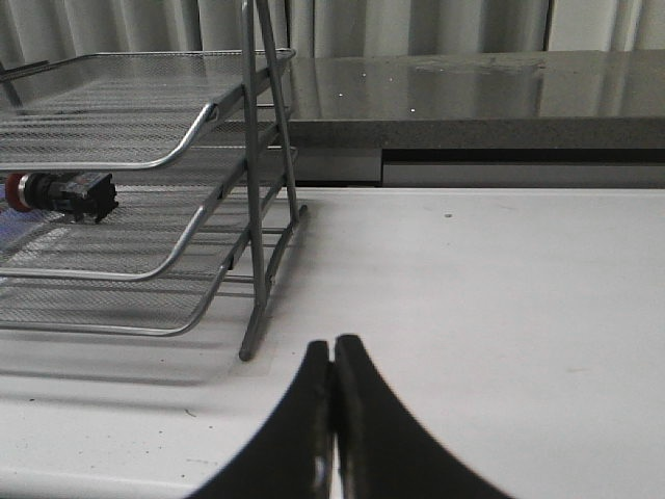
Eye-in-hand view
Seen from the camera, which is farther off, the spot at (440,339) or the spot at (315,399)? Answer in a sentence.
The spot at (440,339) is deeper.
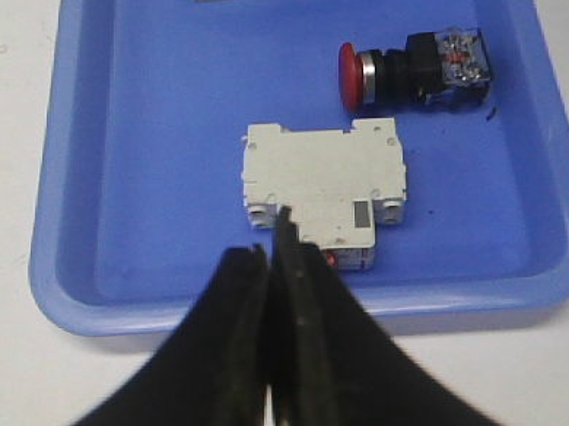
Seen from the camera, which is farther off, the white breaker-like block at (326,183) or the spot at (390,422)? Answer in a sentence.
The white breaker-like block at (326,183) is deeper.
